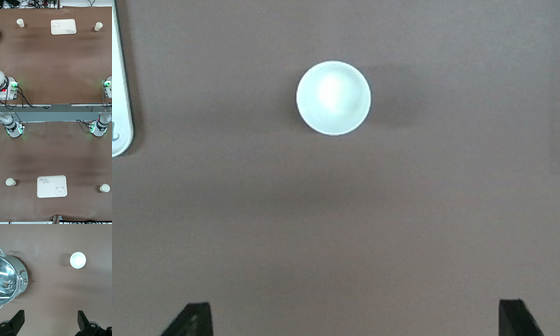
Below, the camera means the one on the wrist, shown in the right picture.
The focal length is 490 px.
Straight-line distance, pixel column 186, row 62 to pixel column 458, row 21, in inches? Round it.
The estimated distance from pixel column 458, row 21 to pixel column 186, row 62 is 13 inches.
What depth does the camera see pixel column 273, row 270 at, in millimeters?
The estimated depth of pixel column 273, row 270 from the camera is 636 millimeters.
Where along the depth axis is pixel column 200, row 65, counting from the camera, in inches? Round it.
In this image, the depth of pixel column 200, row 65 is roughly 23 inches.
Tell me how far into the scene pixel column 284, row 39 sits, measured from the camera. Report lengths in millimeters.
Relative to the camera, pixel column 284, row 39 sits at a depth of 572 millimeters.
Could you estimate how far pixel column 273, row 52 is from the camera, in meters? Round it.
The z-distance from the camera to pixel column 273, row 52 is 0.58 meters.
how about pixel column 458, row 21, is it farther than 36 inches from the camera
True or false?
false
